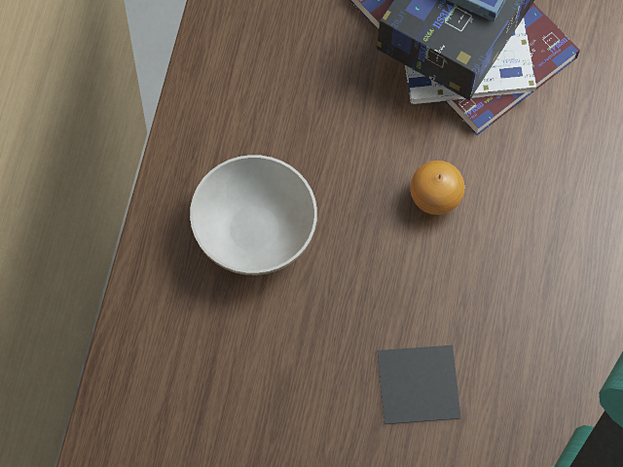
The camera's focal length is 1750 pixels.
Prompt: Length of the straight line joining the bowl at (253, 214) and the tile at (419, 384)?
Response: 0.27 metres.

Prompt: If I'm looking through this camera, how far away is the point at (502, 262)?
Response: 1.94 metres.

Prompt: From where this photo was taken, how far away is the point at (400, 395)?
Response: 1.88 metres.

